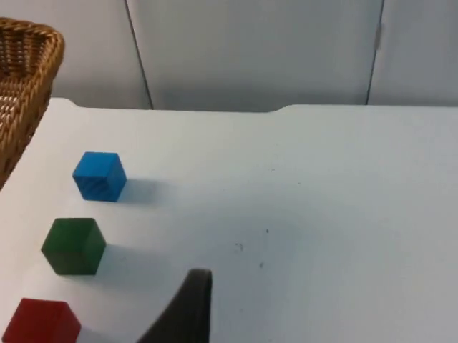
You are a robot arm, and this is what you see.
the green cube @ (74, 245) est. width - 76 mm
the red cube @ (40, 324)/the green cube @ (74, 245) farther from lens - The green cube
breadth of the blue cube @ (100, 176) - 77 mm
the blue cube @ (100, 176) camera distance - 592 mm
